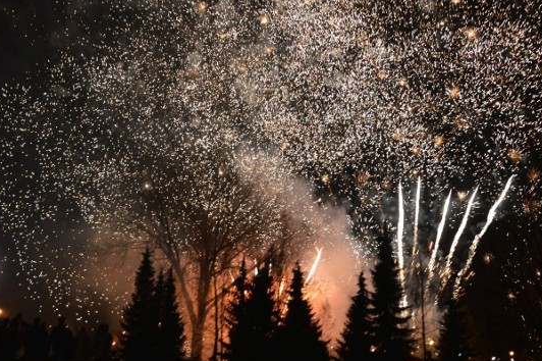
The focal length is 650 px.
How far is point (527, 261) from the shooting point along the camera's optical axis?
17544mm

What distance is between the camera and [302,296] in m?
30.4

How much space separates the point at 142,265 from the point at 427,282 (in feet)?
64.6

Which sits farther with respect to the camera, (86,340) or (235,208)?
(235,208)

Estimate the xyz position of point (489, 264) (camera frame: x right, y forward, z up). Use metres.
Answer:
(11.66, 36.42, -4.48)

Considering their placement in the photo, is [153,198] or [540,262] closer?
[540,262]

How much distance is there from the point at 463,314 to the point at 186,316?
60.9 feet

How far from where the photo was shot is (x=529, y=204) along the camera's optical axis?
1738 cm

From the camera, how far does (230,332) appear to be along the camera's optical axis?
103 feet

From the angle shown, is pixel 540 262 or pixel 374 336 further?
pixel 374 336

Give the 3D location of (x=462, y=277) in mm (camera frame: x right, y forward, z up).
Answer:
(11737, 41865, -5985)

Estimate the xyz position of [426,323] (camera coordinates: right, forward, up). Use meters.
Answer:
(12.54, 55.03, -11.61)

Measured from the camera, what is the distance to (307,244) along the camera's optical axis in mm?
44123

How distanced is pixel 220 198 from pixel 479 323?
87.6 ft

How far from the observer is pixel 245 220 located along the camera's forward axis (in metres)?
39.5

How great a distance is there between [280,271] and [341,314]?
13233 millimetres

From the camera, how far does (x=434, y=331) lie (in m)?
55.5

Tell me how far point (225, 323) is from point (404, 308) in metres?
9.74

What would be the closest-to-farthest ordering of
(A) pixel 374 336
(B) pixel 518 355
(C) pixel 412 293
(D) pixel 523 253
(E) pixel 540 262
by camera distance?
1. (E) pixel 540 262
2. (D) pixel 523 253
3. (A) pixel 374 336
4. (C) pixel 412 293
5. (B) pixel 518 355

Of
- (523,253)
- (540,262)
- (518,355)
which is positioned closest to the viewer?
(540,262)

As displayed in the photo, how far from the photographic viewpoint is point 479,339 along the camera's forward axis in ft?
173

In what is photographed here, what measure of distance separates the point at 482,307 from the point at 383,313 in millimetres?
18846

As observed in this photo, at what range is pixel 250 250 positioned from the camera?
4126 centimetres
